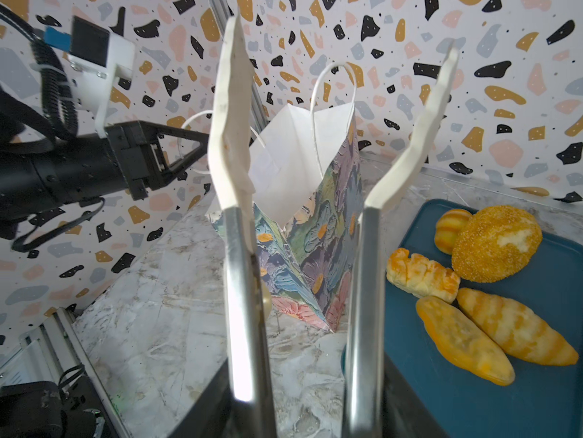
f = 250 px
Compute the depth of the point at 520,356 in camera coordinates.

It's roughly 30.5 cm from the lens.

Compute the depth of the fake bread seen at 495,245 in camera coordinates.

It's roughly 34.4 cm from the lens.

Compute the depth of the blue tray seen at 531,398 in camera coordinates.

It's roughly 29.5 cm from the lens.

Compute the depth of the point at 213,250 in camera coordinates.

It's roughly 60.1 cm from the lens.

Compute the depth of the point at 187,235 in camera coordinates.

It's roughly 65.6 cm from the lens.

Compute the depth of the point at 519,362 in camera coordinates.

It's roughly 31.7 cm from the lens.

